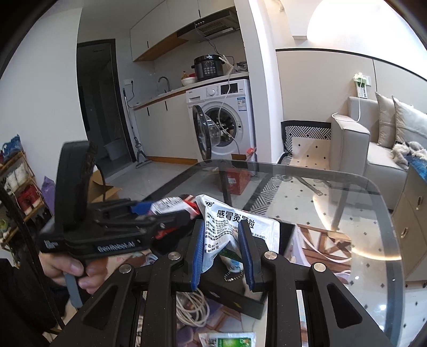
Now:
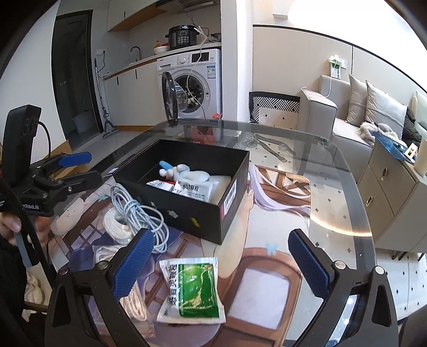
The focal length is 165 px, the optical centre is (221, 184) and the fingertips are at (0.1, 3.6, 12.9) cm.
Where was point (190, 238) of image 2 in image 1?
[230, 311]
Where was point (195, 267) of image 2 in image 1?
[234, 341]
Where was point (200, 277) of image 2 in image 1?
out of view
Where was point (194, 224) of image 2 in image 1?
[236, 306]
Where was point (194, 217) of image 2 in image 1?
[237, 302]
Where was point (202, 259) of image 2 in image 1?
[241, 334]
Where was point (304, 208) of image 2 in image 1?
[345, 274]
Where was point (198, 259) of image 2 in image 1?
[237, 334]
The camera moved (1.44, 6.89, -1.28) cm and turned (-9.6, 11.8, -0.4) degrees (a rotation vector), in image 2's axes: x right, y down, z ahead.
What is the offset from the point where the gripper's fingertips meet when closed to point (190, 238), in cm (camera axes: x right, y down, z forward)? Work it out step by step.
In image 1: (230, 311)
Lens distortion: too large to triangulate
Depth by eye ≈ 21.0 cm
Right of the camera ≈ -4.1 cm
Down from the camera ≈ 7.2 cm
From the fingertips = (right, down, depth) - fingertips = (-4.1, 7.2, 21.0) - (0.1, 3.6, 12.9) = (-4.2, 3.6, 8.1) cm
Between the fingers? no
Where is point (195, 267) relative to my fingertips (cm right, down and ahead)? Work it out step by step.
In image 1: (234, 341)
Lens distortion: too large to triangulate
Depth by eye ≈ 16.8 cm
Right of the camera ≈ -3.0 cm
Down from the camera ≈ 9.3 cm
From the fingertips = (right, down, depth) - fingertips = (-3.0, 9.3, 16.8) - (0.1, 3.6, 12.9) = (-3.1, 5.7, 3.9) cm
Between the fingers? no
